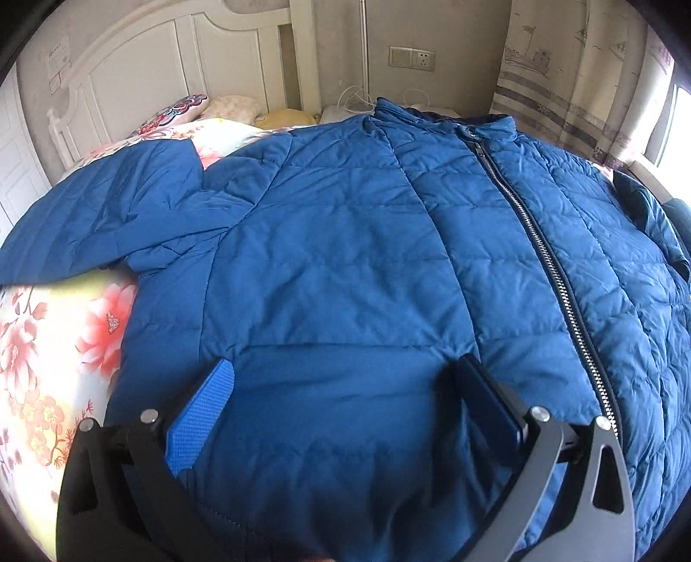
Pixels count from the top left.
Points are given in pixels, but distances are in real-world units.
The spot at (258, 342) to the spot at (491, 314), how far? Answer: 5.3 inches
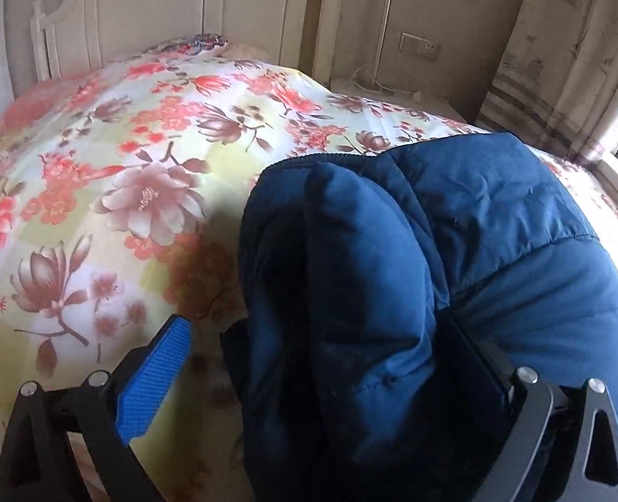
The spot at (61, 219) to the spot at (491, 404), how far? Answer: 9.6 inches
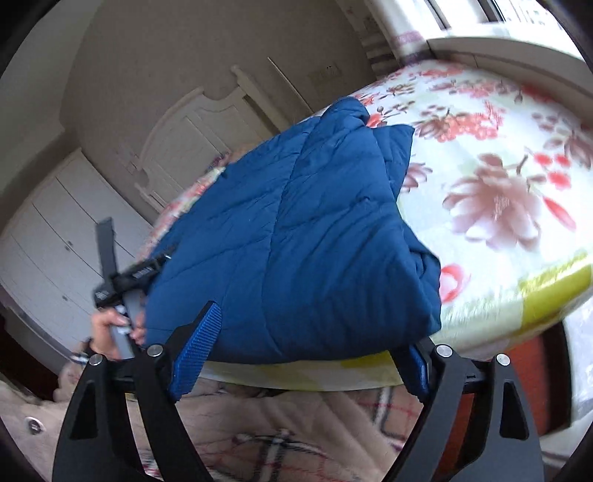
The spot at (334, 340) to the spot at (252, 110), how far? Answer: 56.2 inches
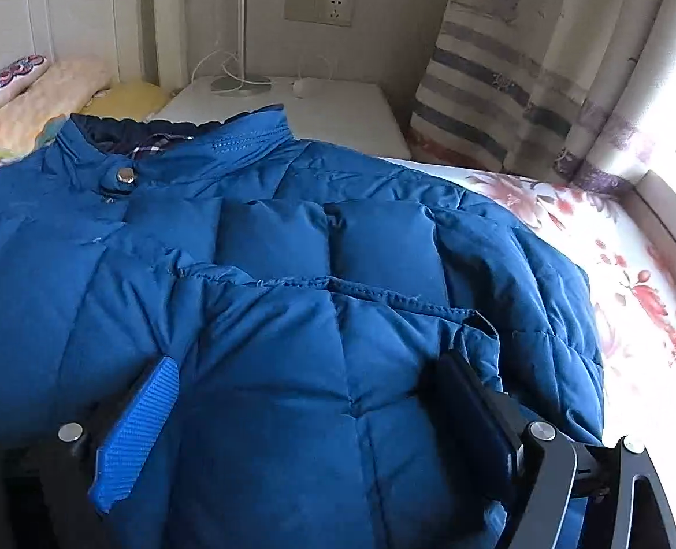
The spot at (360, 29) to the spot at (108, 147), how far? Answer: 31.3 inches
